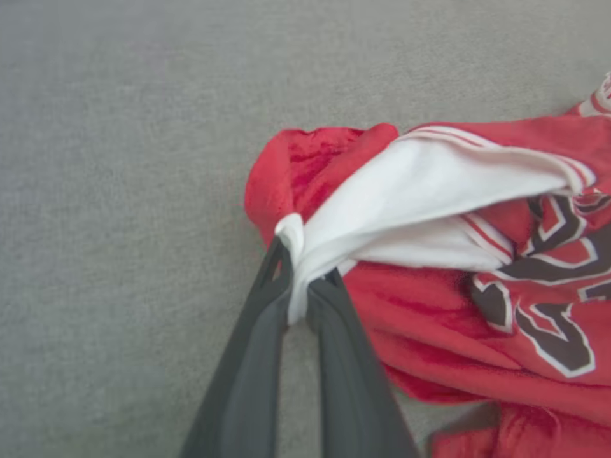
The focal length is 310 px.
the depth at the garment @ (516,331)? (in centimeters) 14.8 centimeters.
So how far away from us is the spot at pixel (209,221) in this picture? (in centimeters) 16.8 centimeters.
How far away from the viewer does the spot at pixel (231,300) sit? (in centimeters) 15.7 centimeters.
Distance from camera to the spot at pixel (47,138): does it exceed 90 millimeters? Yes.
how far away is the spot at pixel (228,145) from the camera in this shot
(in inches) 7.4 inches.
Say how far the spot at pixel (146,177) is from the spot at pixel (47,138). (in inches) 2.6 inches.
